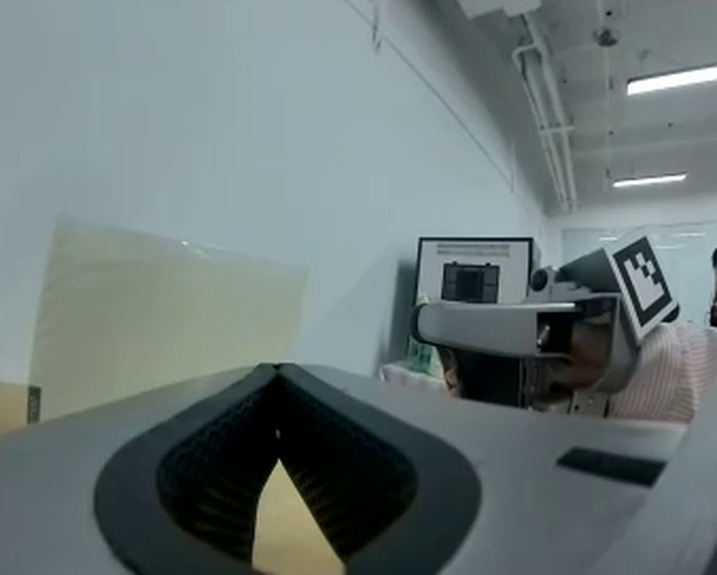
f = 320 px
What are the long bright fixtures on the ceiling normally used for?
Lighting the room
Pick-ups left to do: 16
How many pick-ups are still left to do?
There are 16 pick-ups left to do.
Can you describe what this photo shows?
A grey gripper with dark, ribbed jaws fills the bottom of the view, in front of a plain pale wall with a yellowish, flat sheet-like object near it. On the right, another grey device with a black-and-white square marker is near a person in a striped top. Pipes and strip lights run along the ceiling behind.
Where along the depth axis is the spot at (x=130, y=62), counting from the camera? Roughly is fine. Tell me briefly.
448 mm.
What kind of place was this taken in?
It was taken indoors, in a room with pale walls, exposed ceiling pipes and strip lights.
